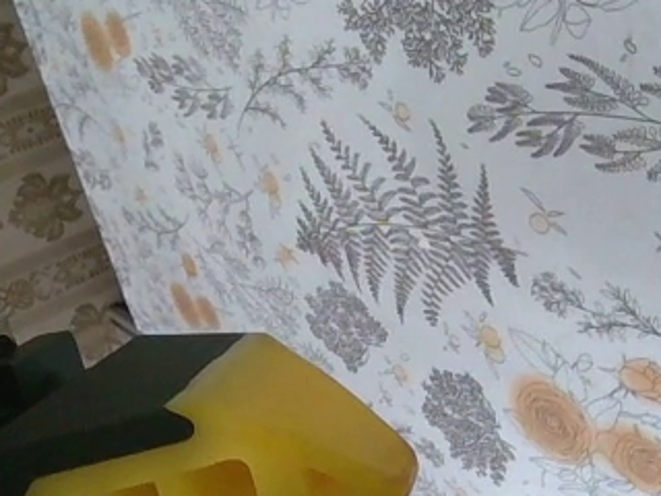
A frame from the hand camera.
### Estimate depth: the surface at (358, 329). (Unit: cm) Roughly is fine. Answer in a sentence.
The image puts the surface at (358, 329) at a depth of 43 centimeters.

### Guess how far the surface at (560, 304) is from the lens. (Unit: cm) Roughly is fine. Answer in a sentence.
The camera sees the surface at (560, 304) at a depth of 30 centimeters.

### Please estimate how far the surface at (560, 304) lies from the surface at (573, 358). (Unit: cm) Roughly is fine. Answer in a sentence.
Measured point to point, the surface at (560, 304) and the surface at (573, 358) are 2 centimeters apart.

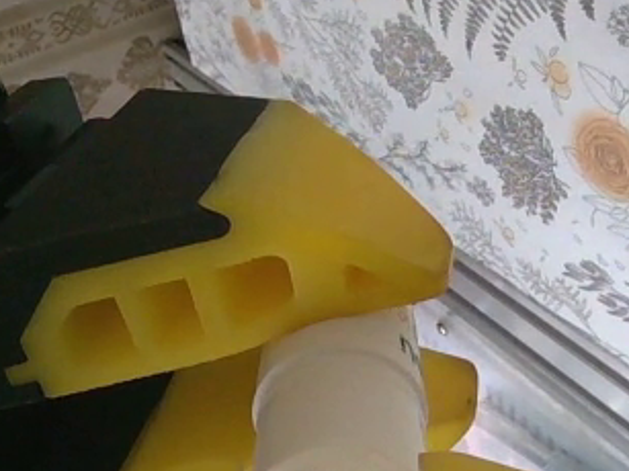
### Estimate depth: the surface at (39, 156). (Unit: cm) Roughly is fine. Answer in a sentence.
The image puts the surface at (39, 156) at a depth of 15 centimeters.

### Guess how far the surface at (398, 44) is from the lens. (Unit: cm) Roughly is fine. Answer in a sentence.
The camera sees the surface at (398, 44) at a depth of 44 centimeters.

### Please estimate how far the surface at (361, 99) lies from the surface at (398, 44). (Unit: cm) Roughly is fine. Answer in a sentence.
Measured point to point, the surface at (361, 99) and the surface at (398, 44) are 7 centimeters apart.

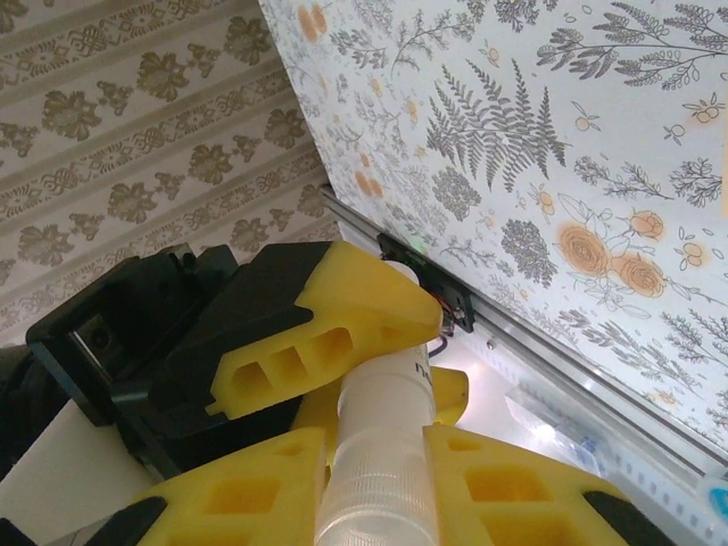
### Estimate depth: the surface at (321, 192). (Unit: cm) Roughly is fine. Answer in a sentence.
The image puts the surface at (321, 192) at a depth of 82 centimeters.

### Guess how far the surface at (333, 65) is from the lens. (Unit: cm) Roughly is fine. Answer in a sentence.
The camera sees the surface at (333, 65) at a depth of 49 centimeters.

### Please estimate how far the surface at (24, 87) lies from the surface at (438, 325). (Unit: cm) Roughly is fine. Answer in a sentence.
Measured point to point, the surface at (24, 87) and the surface at (438, 325) are 70 centimeters apart.

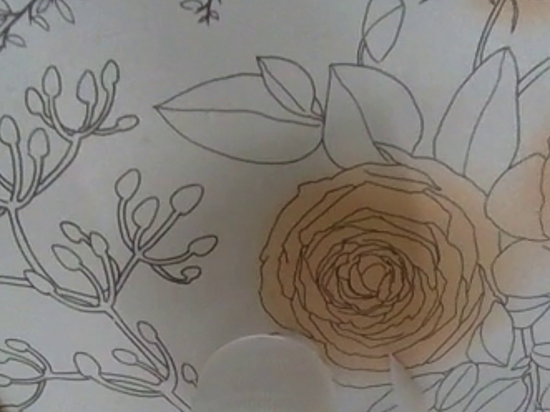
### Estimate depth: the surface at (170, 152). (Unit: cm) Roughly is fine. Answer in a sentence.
The image puts the surface at (170, 152) at a depth of 10 centimeters.

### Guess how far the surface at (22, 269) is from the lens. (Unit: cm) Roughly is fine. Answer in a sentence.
The camera sees the surface at (22, 269) at a depth of 11 centimeters.

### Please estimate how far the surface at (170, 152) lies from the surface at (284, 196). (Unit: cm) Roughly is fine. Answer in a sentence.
Measured point to point, the surface at (170, 152) and the surface at (284, 196) are 2 centimeters apart.

